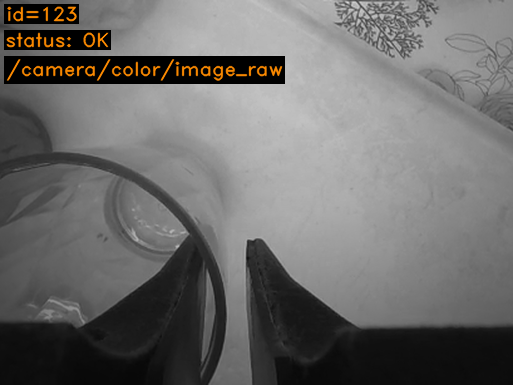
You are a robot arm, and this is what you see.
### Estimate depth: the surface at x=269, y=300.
Roughly 9.5 cm

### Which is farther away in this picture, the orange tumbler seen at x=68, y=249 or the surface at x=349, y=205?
The surface at x=349, y=205

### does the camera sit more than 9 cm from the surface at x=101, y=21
Yes

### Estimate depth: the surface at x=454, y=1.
Roughly 24.6 cm

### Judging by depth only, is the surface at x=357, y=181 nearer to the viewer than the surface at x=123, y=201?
No

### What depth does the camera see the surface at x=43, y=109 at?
Roughly 25.4 cm

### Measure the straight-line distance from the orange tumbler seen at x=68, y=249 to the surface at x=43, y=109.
Roughly 10.2 cm

